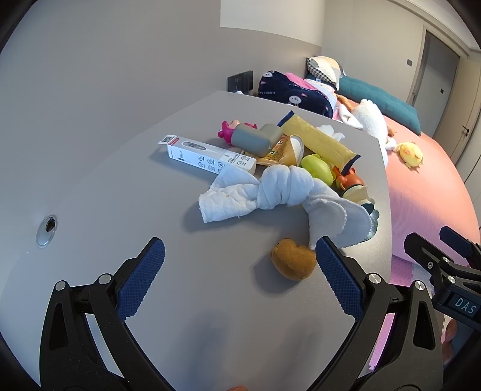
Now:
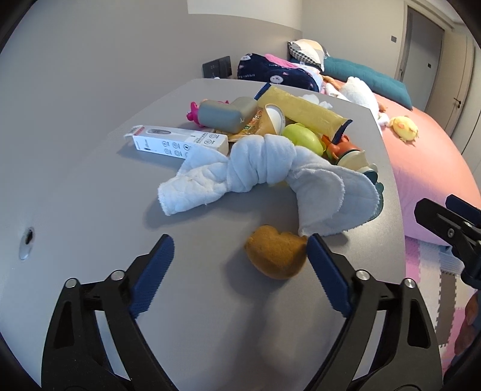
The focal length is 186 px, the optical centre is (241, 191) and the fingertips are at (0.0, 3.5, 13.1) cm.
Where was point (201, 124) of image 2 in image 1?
[232, 144]
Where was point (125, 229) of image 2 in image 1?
[163, 230]
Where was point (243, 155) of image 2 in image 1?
[273, 181]
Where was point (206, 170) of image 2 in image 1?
[241, 189]
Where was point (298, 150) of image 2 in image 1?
[315, 182]
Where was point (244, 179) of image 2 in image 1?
[270, 200]
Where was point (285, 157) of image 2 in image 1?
[305, 187]
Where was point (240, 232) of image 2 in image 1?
[265, 241]
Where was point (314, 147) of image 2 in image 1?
[327, 177]
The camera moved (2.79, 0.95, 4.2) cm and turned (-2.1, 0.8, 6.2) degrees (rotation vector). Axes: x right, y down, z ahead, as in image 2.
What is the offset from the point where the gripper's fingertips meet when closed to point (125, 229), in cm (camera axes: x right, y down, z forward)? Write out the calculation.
Match in image 1: (163, 230)
Lens distortion: too large to triangulate
Depth by eye: about 16.0 cm
Right of the camera: about -11.8 cm
Down from the camera: about 3.8 cm
From the fingertips = (right, down, depth) - fingertips = (-11.8, 3.8, 16.0) - (0.0, 3.5, 13.1) = (-11.8, 0.3, 2.9) cm
Is that point where the fingertips would close? no
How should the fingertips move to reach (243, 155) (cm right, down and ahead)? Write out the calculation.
Match in image 1: (273, 181)
Lens distortion: small
Corrected for the turn = (273, 181) rotated by (2.1, -0.8, -6.2) degrees = (269, 171)
Shift in x = 269 - 243 = 26 px
Pixels from centre = 269 - 241 = 28 px
Depth = (focal length * move right - pixels from centre * move ahead) / shift = (186 * 2.79 - 28 * 4.2) / 26 = (518.94 - 117.6) / 26 = 401.34 / 26 = 15.4 cm
Right of the camera = (x - centre x) * depth / focal length = (243 - 241) * 15.4 / 186 = 0.2 cm
Down from the camera = (y - centre y) * depth / focal length = (155 - 191) * 15.4 / 186 = -3.0 cm
From the fingertips = (right, down, depth) - fingertips = (0.2, -3.0, 15.4) - (0.0, 3.5, 13.1) = (0.2, -6.5, 2.3) cm
Is that point where the fingertips would close? no
